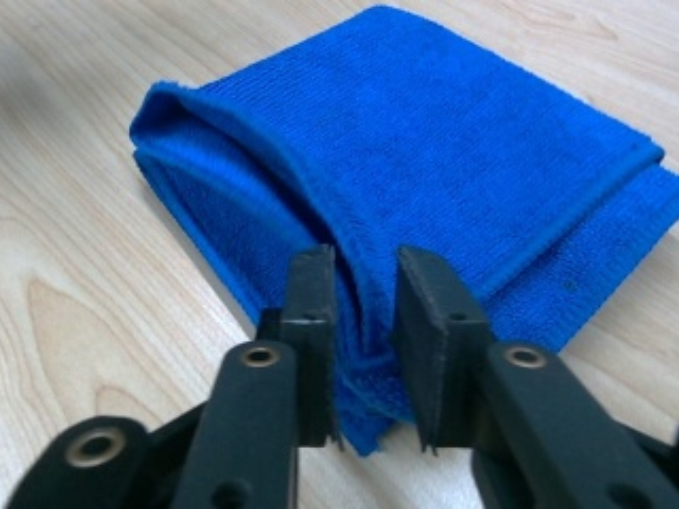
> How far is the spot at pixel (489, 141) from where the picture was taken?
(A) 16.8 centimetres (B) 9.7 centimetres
(A)
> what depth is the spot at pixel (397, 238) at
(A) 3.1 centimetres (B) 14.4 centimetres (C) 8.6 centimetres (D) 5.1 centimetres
(B)
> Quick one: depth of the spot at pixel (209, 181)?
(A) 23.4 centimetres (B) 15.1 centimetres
(B)
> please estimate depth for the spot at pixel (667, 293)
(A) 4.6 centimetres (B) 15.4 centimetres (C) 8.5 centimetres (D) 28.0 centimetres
(B)
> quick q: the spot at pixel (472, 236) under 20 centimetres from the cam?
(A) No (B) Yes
(B)
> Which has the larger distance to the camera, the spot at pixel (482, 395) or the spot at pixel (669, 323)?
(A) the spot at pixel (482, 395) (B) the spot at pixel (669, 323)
(B)
